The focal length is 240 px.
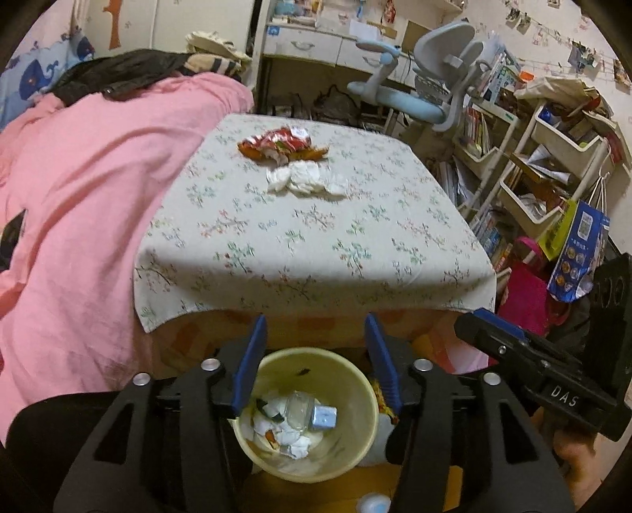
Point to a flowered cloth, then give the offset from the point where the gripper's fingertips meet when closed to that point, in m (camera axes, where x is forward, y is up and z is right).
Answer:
(308, 221), offset (0.164, 0.078, -0.007)

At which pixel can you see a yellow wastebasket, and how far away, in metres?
[304,410], 0.429 metres

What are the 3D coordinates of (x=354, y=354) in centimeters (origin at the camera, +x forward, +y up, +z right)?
(60.8, -26.0, 10.8)

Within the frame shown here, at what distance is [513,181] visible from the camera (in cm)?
66.2

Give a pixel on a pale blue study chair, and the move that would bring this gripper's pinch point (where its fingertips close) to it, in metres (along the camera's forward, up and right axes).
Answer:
(427, 79), offset (0.514, 0.685, 0.413)

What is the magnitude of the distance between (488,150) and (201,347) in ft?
3.936

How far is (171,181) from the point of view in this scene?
0.998ft

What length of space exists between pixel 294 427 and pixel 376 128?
68.11 inches

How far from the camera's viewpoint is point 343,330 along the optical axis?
1.249 feet

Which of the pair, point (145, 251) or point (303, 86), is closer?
point (145, 251)

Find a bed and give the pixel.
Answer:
[79,205]

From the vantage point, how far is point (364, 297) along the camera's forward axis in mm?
289

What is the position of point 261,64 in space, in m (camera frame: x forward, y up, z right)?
(1.014, 1.061, -0.290)

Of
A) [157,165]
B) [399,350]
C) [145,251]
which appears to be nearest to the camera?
[399,350]

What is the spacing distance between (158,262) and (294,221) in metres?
0.164

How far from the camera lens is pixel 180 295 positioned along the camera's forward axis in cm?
24.9

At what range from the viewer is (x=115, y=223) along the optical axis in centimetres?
20.0

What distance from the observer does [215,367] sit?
0.238 feet

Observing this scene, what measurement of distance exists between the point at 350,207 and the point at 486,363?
0.407 metres

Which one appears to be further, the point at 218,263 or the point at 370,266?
the point at 370,266

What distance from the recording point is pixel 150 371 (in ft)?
0.679
